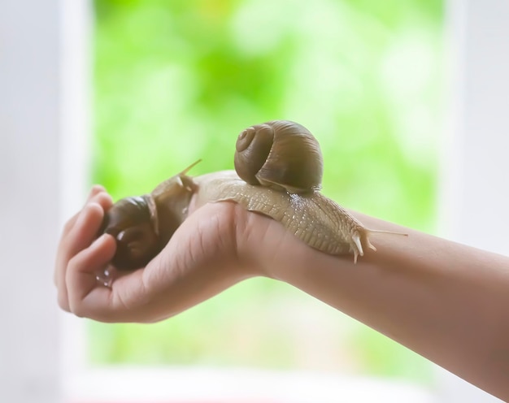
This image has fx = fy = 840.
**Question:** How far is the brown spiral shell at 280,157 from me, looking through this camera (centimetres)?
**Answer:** 37

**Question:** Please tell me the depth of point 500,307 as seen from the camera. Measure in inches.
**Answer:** 13

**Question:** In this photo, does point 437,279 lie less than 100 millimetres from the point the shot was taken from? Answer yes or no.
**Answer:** No.

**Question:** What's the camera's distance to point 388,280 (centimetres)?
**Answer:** 34

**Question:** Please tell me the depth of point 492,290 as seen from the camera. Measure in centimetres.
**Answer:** 33

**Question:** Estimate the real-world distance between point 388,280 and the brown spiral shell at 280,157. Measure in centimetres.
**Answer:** 7

